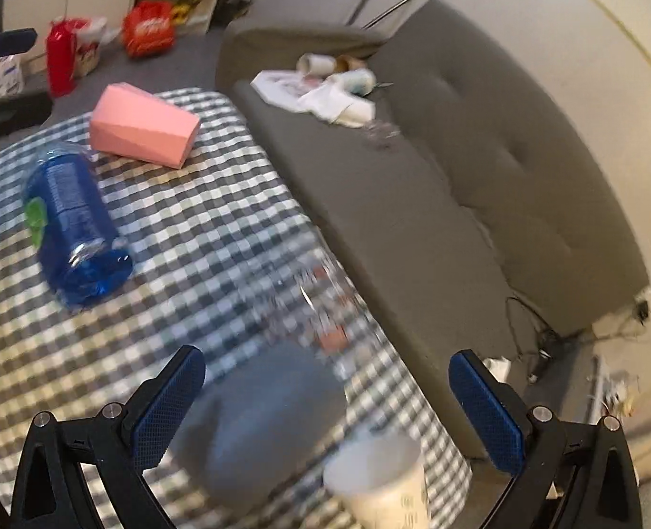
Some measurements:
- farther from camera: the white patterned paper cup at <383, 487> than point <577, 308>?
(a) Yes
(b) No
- b
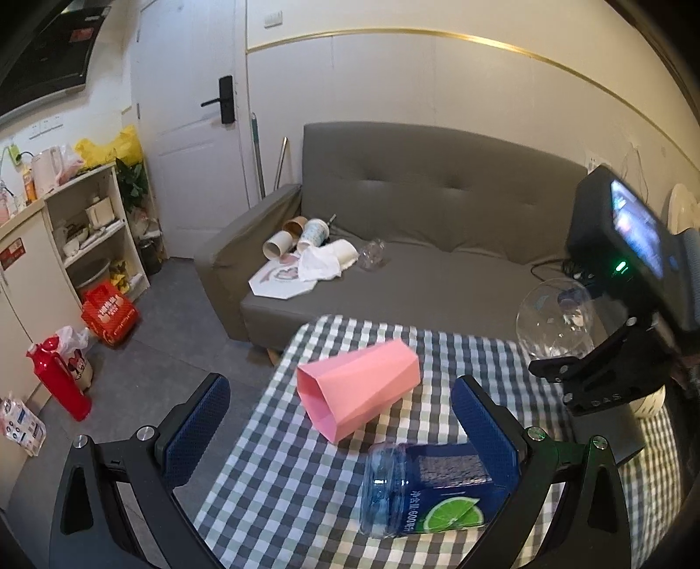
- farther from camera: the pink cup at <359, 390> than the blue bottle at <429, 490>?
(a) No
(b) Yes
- b
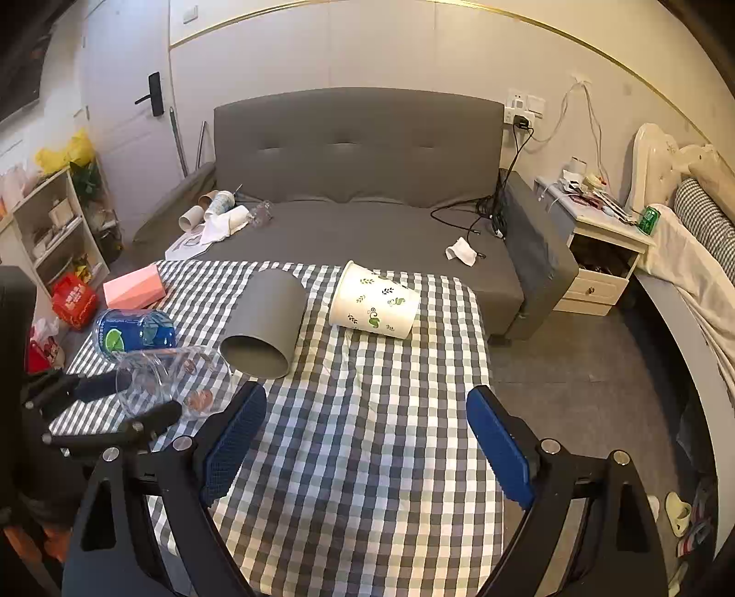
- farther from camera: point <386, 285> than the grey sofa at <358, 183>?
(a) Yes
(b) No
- b
